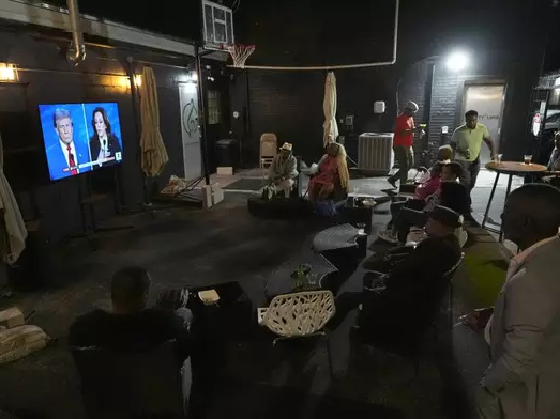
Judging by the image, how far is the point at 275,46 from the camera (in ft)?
39.0

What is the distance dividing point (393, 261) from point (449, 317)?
0.73 metres

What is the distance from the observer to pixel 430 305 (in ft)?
9.10

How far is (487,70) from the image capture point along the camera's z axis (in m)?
10.9

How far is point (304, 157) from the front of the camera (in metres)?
12.5

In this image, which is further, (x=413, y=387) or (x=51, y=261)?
(x=51, y=261)

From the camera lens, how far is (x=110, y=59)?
7078 millimetres

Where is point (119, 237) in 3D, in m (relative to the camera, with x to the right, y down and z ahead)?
(-2.52, 0.44, 6.31)

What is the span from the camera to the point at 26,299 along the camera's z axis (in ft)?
14.4

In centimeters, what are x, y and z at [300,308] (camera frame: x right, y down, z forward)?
(15, 73, 302)

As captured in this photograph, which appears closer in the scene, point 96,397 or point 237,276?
point 96,397

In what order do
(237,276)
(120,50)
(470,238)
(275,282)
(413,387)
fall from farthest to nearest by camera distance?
(120,50), (470,238), (237,276), (275,282), (413,387)

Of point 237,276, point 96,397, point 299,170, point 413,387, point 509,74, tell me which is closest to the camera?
point 96,397

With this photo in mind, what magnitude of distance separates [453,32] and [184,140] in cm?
758

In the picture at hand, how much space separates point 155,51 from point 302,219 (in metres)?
4.79

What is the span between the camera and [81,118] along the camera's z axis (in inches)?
233

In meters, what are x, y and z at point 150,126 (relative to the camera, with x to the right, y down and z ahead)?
(-2.36, -1.51, 7.34)

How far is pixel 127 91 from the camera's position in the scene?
760cm

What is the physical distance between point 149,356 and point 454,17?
11.7m

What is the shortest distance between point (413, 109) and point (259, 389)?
7660 millimetres

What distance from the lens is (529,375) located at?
1561mm

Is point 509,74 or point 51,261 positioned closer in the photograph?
point 51,261

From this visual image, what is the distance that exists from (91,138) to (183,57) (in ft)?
14.0
